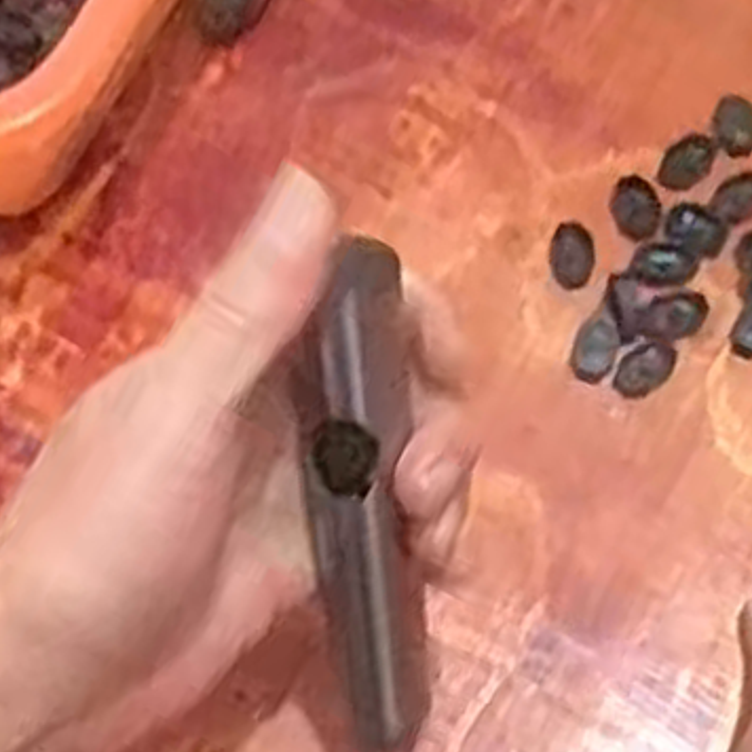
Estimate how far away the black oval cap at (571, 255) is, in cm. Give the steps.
Endpoints: (571, 220), (571, 291)
True size: about 2.4 cm
Size in the image = 291 - 220 = 71 px
Focal length: about 1520 px
Distance from the camera = focal length * true size / size in the image = 1520 * 2.4 / 71 = 51.4 cm
